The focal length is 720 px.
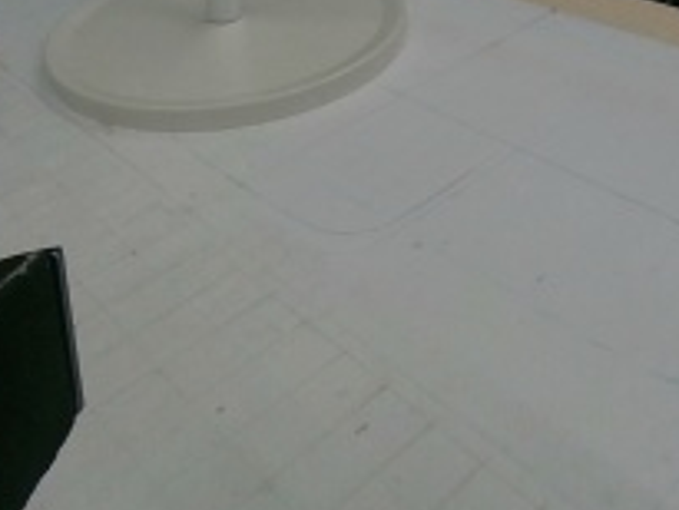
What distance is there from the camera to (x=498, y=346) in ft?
0.77

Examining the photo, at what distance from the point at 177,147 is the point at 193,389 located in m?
0.15

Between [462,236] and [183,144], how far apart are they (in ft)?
0.47

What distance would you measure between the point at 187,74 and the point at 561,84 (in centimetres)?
18.9

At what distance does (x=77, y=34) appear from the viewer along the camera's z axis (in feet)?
1.37

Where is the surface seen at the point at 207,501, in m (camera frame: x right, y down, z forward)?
(-0.037, 0.068, 0.200)

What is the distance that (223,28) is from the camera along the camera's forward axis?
16.08 inches

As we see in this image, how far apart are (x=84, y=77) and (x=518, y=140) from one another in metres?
0.22

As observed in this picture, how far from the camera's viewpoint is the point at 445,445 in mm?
208

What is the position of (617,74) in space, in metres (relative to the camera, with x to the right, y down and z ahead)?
(0.139, -0.091, 0.359)

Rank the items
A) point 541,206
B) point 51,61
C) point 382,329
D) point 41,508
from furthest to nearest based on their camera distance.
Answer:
1. point 51,61
2. point 541,206
3. point 382,329
4. point 41,508

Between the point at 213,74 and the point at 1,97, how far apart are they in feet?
0.40

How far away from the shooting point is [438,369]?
0.23m

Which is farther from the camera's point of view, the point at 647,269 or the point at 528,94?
the point at 528,94

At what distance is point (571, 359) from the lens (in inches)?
8.97

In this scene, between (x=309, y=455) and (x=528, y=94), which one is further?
(x=528, y=94)

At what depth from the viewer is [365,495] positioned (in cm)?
19.9

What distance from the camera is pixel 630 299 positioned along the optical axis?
24.5cm

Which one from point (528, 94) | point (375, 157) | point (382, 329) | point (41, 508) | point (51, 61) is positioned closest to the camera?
point (41, 508)

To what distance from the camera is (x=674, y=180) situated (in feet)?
0.96

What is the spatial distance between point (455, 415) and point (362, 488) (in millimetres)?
36

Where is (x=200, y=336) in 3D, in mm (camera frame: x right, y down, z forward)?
(-48, 28, 247)

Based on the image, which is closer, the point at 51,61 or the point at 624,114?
the point at 624,114
